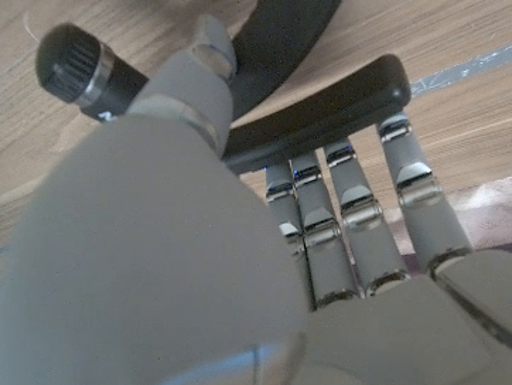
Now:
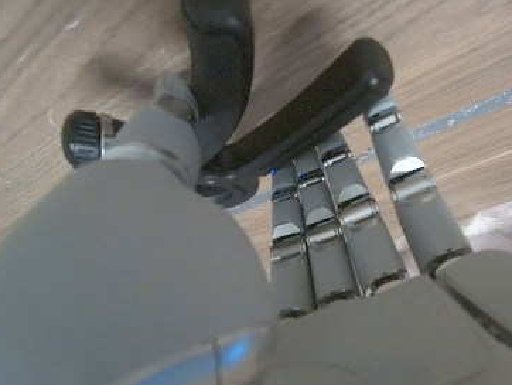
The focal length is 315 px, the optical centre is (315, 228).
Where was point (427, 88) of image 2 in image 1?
[444, 26]
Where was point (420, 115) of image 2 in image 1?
[433, 60]
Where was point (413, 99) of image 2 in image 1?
[428, 39]
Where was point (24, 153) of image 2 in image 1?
[1, 68]
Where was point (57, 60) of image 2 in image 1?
out of view
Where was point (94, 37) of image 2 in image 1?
out of view
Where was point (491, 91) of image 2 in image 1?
out of view
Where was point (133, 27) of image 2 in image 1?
out of view
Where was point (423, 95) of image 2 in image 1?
[438, 35]
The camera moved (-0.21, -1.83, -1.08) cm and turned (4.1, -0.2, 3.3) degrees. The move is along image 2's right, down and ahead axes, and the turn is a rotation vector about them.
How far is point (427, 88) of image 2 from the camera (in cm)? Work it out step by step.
Same point in image 1: (444, 26)
Lens distortion: small, but non-square pixels can throw off triangulation
Depth ≈ 21.6 cm
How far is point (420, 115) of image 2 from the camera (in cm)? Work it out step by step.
Same point in image 1: (433, 60)
Lens distortion: small, but non-square pixels can throw off triangulation
Depth ≈ 24.0 cm
